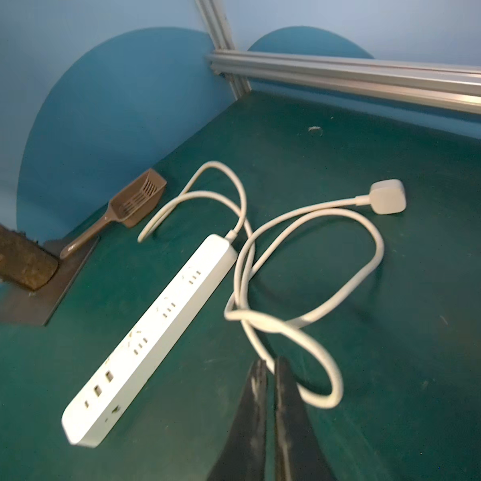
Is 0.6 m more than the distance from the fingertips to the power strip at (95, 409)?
yes
